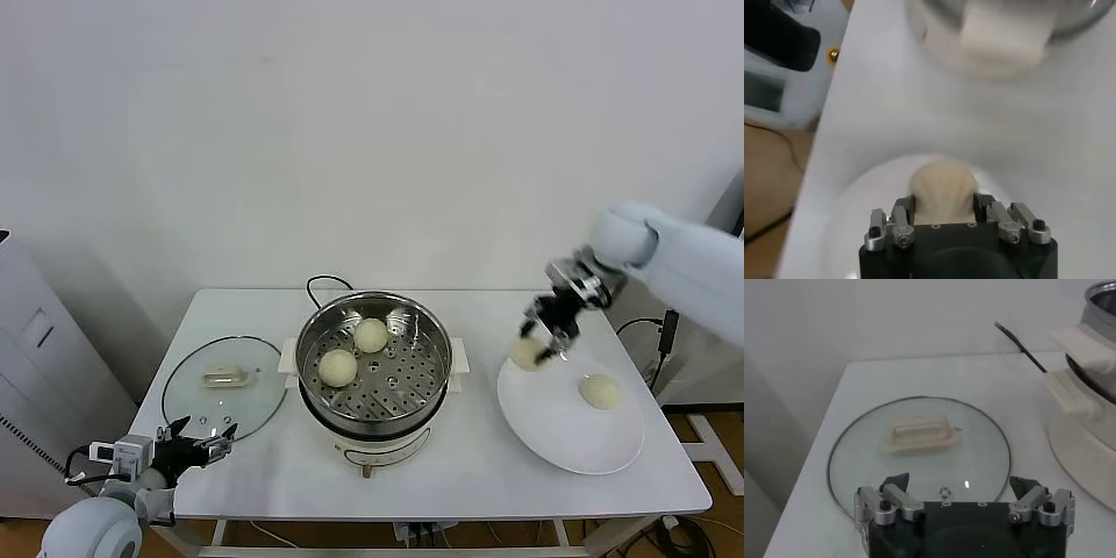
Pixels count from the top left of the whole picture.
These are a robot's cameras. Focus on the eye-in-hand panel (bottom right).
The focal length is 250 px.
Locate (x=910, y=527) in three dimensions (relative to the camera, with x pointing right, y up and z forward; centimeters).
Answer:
(-1.1, -6.2, 14.2)

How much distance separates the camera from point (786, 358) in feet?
2.015

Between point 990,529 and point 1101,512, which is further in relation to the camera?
point 1101,512

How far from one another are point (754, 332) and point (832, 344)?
6.39 inches

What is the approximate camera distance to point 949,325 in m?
0.581

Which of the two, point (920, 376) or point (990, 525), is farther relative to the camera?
point (920, 376)

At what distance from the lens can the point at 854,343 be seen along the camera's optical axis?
0.599m

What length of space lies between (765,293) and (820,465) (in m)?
0.393

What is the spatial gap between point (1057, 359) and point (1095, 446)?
1.354 ft

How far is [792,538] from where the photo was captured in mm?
307

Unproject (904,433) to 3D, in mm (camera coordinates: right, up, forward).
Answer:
(-36, -21, 360)

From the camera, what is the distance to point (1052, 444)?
37.4 cm

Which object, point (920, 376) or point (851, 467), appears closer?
point (851, 467)

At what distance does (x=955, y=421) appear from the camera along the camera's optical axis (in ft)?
1.430

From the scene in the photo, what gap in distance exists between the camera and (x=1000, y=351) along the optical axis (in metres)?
0.628

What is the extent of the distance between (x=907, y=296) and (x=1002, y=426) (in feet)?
1.131

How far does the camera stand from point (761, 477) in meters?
0.868

